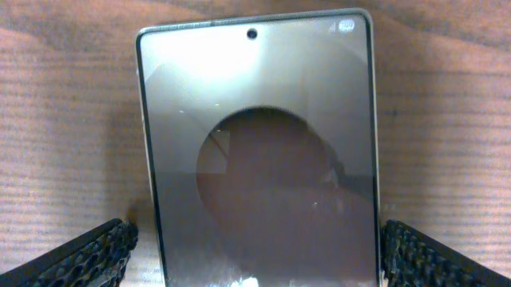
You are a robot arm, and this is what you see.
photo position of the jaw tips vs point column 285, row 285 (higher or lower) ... higher
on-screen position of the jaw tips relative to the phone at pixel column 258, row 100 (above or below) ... below
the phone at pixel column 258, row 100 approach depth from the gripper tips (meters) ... 0.014
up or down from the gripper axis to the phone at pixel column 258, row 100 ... up
